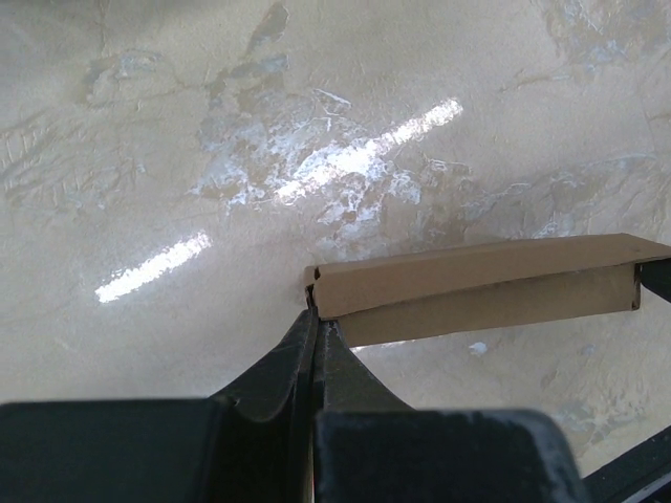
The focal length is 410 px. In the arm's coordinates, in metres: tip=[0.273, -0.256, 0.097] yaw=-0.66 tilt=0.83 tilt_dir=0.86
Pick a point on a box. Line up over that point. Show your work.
Box: pixel (432, 293)
Spot straight below the gripper: (317, 295)
Error right in the image ~ 0.038 m
Error up in the image ~ 0.011 m
Image right, in the arm's axes = (cos(yaw), sin(yaw)) = (cos(-0.66), sin(-0.66)) = (0.790, -0.613)
Image up, in the arm's axes = (-sin(yaw), cos(yaw)) = (0.613, 0.790)
Move = error right * image right + error up * image up = 0.038 * (0.790, -0.613) + 0.011 * (0.613, 0.790) = (0.037, -0.015) m
Target = tip + move = (0.273, -0.256) + (0.037, -0.015) = (0.310, -0.271) m
Distance to move = sqrt(0.037**2 + (-0.015)**2) = 0.040 m
Lined up already (within 0.02 m)? 0.040 >= 0.02, so no
